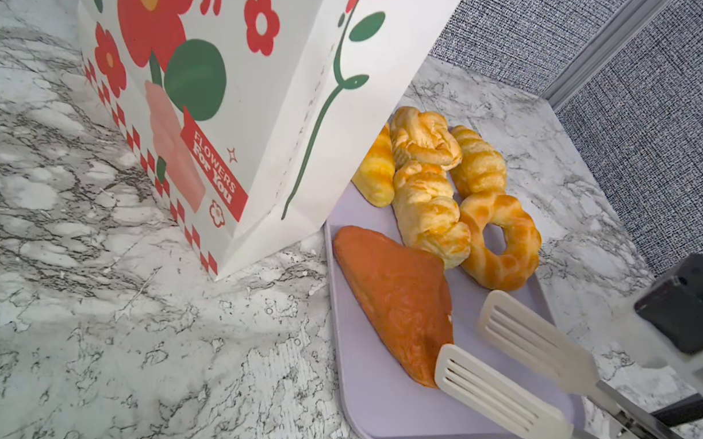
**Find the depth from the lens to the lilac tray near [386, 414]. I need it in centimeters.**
Looks like 27.9cm.

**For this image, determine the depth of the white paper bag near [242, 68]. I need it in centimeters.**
About 18.2cm from the camera.

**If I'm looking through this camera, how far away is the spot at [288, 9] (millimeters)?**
Somewhere near 154mm.

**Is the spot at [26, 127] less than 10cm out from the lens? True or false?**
false

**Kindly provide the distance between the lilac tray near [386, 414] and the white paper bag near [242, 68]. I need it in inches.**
Around 9.3in, point to point.

